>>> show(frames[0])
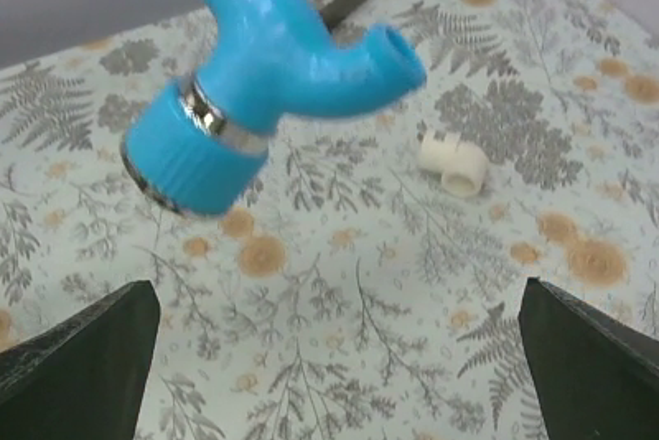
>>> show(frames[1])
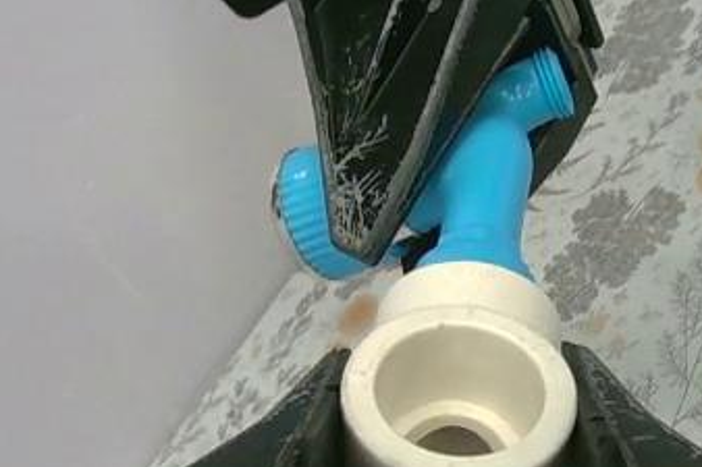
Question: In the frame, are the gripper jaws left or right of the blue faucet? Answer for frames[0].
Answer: right

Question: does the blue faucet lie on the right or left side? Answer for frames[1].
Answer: right

